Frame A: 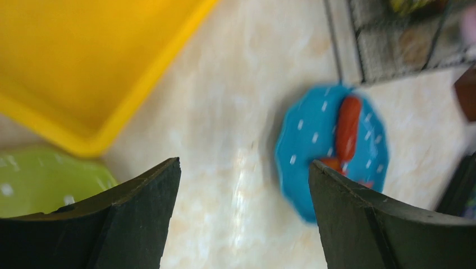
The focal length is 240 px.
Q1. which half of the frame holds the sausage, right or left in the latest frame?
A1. Right.

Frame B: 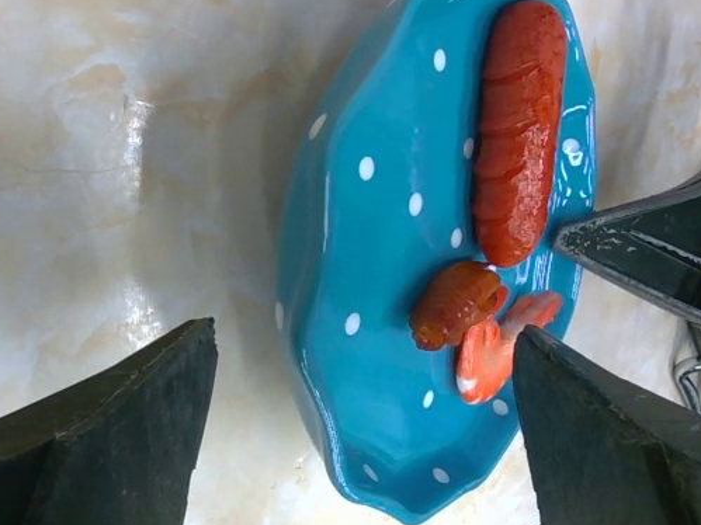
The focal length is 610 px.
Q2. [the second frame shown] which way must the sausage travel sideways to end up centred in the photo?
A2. Left.

